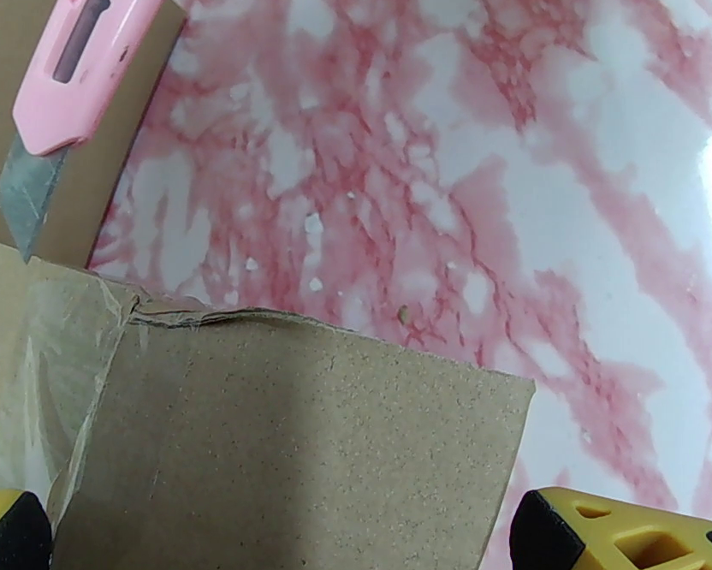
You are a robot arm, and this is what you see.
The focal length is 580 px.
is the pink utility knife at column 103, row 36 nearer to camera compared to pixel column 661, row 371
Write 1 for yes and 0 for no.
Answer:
1
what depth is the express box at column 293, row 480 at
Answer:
about 8.6 centimeters
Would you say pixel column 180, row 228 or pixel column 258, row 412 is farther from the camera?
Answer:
pixel column 180, row 228
